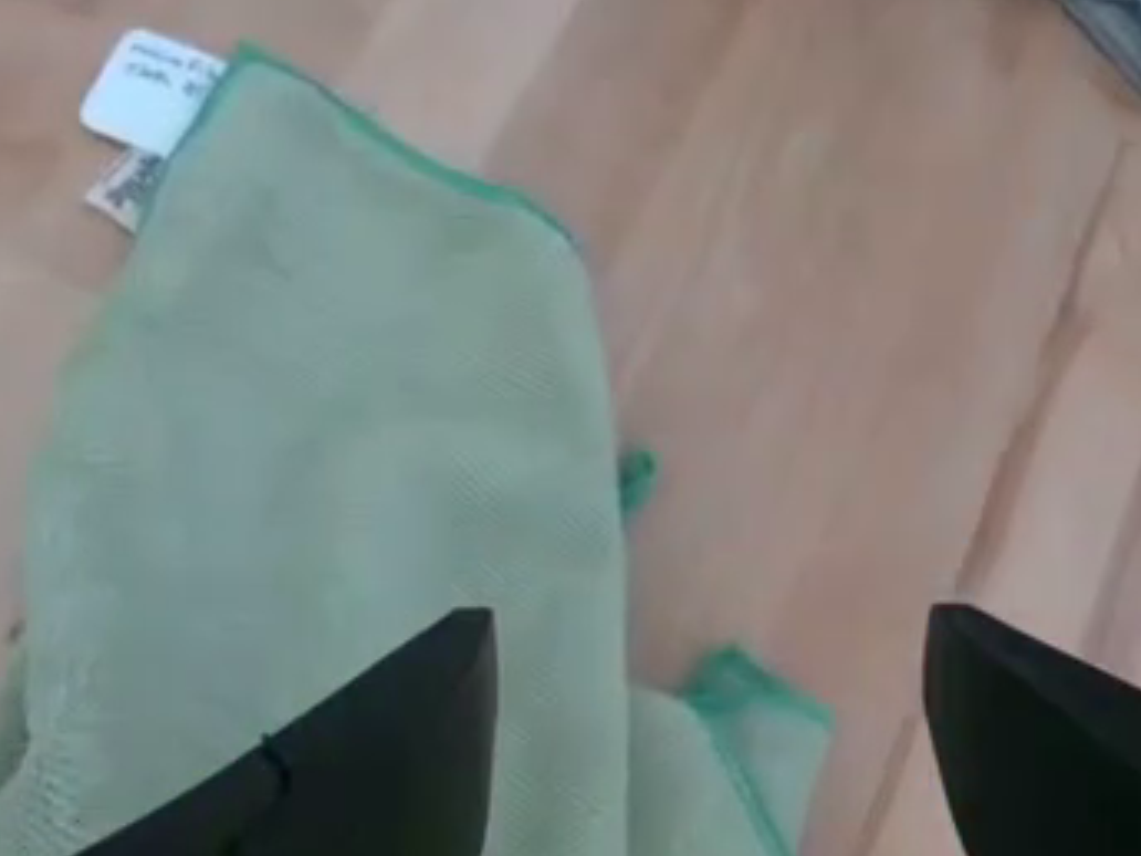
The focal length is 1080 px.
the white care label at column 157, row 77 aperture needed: 2.7 centimetres
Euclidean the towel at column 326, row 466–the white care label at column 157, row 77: 12.4 centimetres
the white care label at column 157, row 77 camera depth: 29.0 centimetres
